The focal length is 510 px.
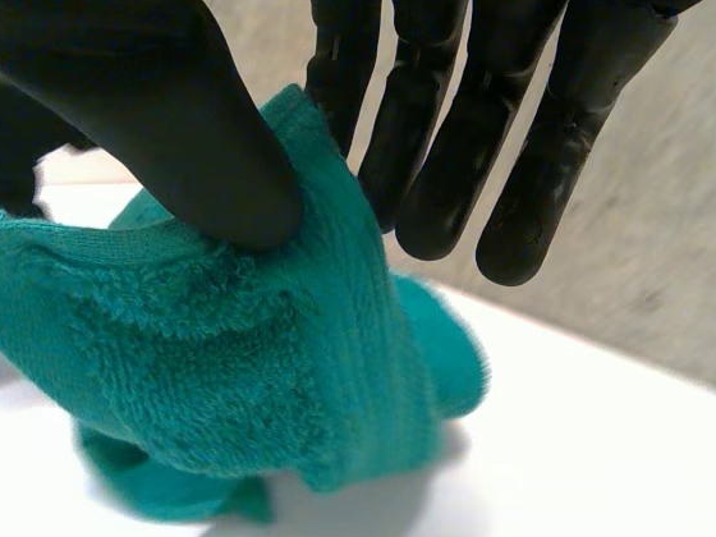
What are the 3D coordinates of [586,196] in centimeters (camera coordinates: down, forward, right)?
(-8.6, 59.7, 27.1)

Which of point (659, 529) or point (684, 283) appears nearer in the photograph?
point (659, 529)

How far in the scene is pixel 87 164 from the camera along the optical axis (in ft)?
2.493

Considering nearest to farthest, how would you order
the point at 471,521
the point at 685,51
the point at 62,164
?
the point at 471,521, the point at 685,51, the point at 62,164

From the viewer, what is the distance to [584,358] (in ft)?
1.877

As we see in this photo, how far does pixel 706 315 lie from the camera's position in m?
0.561

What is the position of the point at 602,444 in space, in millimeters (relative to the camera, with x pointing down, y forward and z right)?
(151, 430, 210)

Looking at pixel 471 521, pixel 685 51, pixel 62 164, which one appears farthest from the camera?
pixel 62 164

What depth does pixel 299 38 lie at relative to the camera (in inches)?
28.84

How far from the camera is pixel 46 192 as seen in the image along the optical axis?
2.244 feet

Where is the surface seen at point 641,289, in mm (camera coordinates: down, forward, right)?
(25, 587, 331)

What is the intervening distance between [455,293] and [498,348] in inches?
5.87

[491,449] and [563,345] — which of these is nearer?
[491,449]

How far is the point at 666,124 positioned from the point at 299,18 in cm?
50.1

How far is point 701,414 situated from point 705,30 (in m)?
0.396

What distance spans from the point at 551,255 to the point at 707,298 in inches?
6.74

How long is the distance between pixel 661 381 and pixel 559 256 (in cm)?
17.9

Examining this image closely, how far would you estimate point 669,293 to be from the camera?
0.575 m

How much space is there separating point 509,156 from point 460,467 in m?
0.410

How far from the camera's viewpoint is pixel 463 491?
13.26 inches

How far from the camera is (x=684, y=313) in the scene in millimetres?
571

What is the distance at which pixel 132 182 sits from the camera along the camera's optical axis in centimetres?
83.6
